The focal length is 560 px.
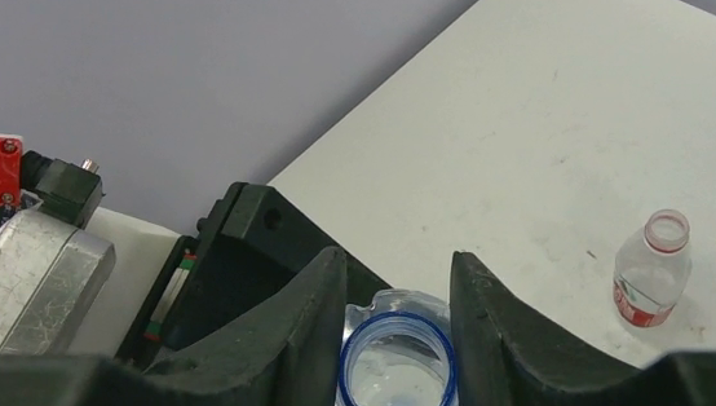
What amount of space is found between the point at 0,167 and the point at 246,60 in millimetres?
551

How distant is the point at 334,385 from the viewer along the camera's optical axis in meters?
0.12

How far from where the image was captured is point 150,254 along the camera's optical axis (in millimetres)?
197

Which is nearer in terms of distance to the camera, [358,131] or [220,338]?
[220,338]

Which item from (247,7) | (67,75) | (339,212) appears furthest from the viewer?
(339,212)

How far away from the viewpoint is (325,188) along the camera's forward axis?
0.76 metres

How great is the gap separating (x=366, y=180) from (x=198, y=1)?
0.29 metres

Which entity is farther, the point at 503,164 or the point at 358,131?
the point at 358,131

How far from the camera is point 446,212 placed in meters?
0.67

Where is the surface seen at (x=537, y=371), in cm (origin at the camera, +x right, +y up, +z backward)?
(2.2, -2.1, -6.8)

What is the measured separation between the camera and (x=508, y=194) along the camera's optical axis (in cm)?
65.4

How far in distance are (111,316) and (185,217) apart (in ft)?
1.98

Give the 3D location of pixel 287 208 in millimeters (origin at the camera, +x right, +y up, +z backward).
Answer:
(-25, -2, -207)

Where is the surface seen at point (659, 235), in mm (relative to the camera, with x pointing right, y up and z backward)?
(229, -25, -406)

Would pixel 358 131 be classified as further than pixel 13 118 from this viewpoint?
Yes

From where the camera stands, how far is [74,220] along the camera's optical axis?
15.8cm

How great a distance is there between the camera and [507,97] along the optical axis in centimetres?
72.3

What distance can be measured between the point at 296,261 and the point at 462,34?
679 mm

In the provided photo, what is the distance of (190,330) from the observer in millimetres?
193

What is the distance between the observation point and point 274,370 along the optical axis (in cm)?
7.3

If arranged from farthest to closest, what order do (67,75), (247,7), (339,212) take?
(339,212)
(247,7)
(67,75)

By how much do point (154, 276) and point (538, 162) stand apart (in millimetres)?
548

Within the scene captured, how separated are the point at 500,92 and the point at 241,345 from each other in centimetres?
70.0
